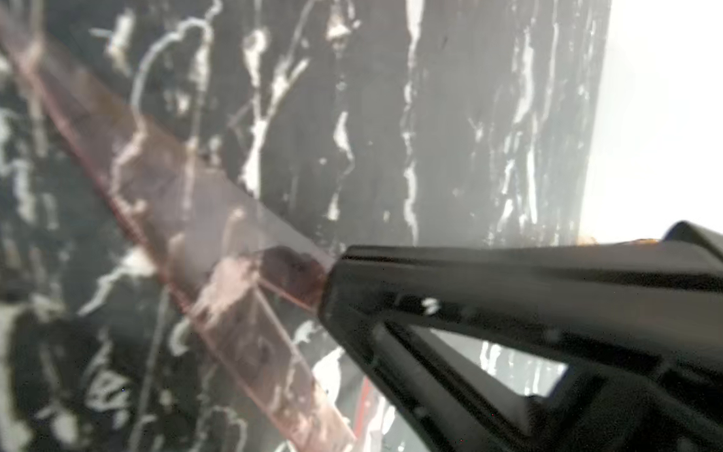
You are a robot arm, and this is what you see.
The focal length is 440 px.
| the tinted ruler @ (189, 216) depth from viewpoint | 7.6cm |
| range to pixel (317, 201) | 10.5cm |
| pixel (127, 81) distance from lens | 6.4cm |
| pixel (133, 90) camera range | 6.5cm |
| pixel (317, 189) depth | 10.5cm |
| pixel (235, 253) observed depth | 8.6cm |
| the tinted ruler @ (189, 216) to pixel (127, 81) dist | 2.3cm |
